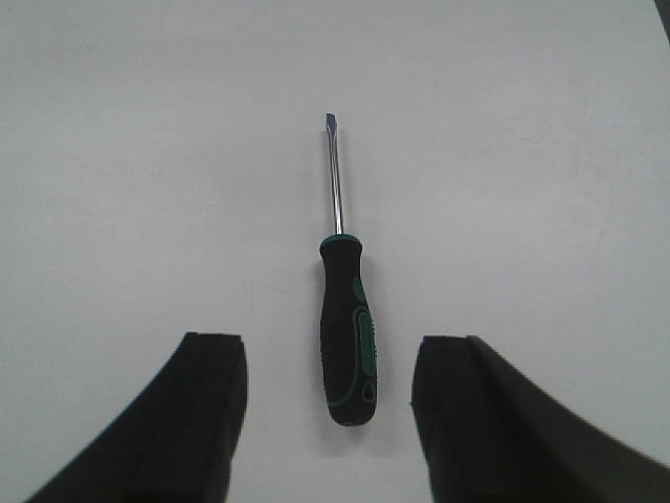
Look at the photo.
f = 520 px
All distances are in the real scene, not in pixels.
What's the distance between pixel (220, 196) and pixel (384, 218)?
I get 114mm.
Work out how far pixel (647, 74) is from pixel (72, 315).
approx 416mm
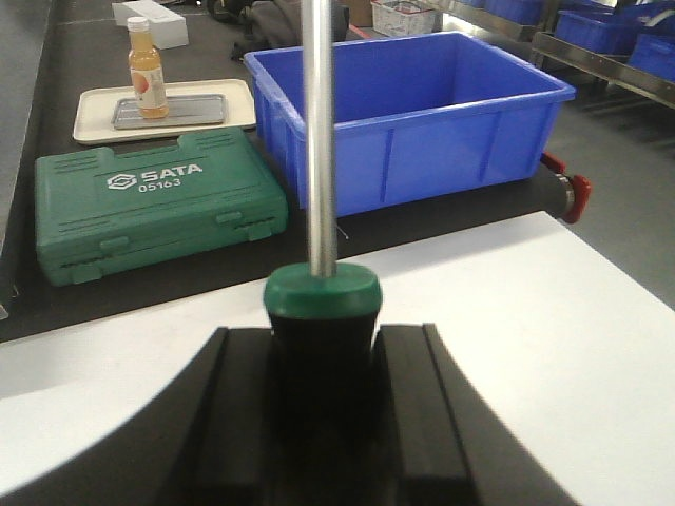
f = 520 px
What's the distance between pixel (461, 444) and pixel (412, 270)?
I get 738mm.
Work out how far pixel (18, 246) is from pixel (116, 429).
approx 707mm
